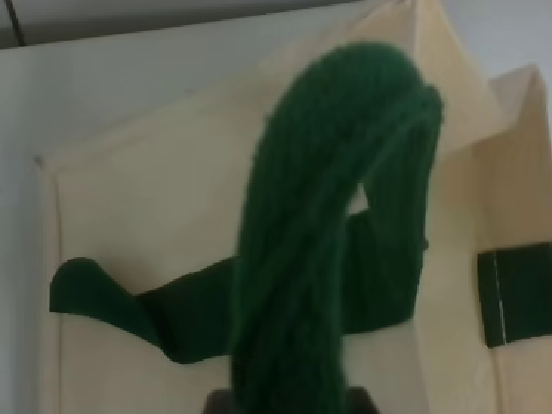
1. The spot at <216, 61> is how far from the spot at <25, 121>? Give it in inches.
4.3 in
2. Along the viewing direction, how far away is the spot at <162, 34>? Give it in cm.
50.6 cm
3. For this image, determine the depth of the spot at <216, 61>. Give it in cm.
50.5 cm
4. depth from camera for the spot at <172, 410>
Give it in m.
0.448 m
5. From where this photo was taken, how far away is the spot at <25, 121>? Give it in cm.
48.4 cm
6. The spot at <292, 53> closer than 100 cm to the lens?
yes
